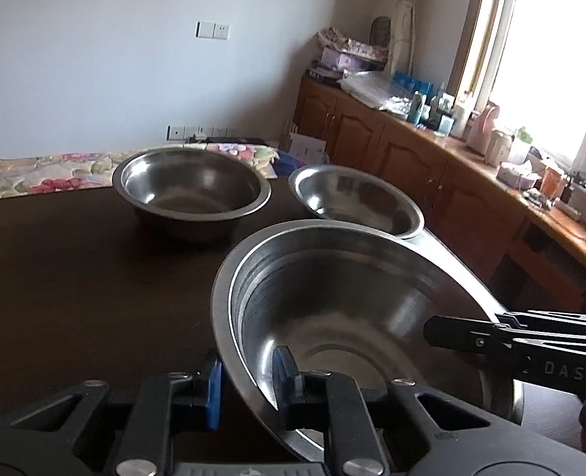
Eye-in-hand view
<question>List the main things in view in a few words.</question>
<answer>Three metal bowls, dark table, floral fabric, wooden cabinets, cluttered counter, window, gripper</answer>
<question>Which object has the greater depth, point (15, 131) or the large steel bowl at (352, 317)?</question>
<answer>point (15, 131)</answer>
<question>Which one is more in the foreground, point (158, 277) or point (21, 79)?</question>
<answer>point (158, 277)</answer>
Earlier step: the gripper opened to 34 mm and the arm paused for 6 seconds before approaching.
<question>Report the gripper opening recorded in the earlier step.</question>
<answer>The gripper opening recorded earlier was 34 mm.</answer>
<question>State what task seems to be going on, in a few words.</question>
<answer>Handling or arranging metal bowls</answer>
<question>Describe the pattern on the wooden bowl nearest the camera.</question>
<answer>The bowl nearest the camera is plain, shiny metal rather than wood, and it has no pattern.</answer>
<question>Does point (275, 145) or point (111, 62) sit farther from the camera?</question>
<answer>point (275, 145)</answer>
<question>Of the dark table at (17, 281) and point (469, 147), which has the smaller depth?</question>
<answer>dark table at (17, 281)</answer>
